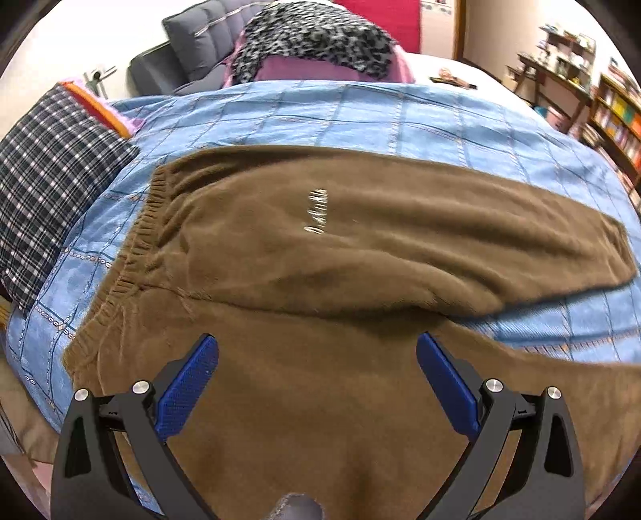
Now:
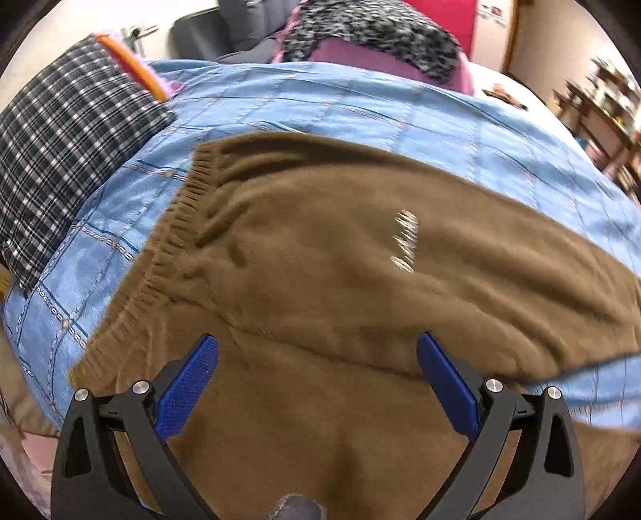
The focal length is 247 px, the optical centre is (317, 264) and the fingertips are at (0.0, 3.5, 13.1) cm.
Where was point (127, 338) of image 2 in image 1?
[107, 320]
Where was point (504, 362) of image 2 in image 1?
[419, 294]
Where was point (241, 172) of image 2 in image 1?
[187, 184]
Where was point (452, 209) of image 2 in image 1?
[365, 180]
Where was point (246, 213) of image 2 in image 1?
[191, 214]
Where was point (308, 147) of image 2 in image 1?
[239, 156]
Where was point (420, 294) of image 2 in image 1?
[325, 248]
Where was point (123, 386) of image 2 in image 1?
[103, 355]
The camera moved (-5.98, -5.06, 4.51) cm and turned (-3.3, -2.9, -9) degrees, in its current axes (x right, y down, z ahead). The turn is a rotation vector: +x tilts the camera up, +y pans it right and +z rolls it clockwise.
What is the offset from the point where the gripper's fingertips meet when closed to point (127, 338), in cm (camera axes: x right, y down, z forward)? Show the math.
In image 1: (107, 320)
Lens distortion: too large to triangulate
Depth ≈ 16.2 cm
Right of the camera ≈ -16.7 cm
Down from the camera ≈ 6.5 cm
Offset = (right, down, depth) - fingertips = (-16.7, 6.5, 16.2) - (0.0, 3.5, 13.1) = (-16.7, 3.0, 3.1) cm
Would the fingertips close on that exact spot? no
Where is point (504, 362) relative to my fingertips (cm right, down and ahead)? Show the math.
In image 1: (419, 294)
Lens distortion: too large to triangulate
Depth ≈ 14.2 cm
Right of the camera ≈ 14.8 cm
Down from the camera ≈ 7.8 cm
Offset = (right, down, depth) - fingertips = (14.8, 7.8, 14.2) - (0.0, 3.5, 13.1) = (14.8, 4.3, 1.1) cm
Would the fingertips close on that exact spot? no
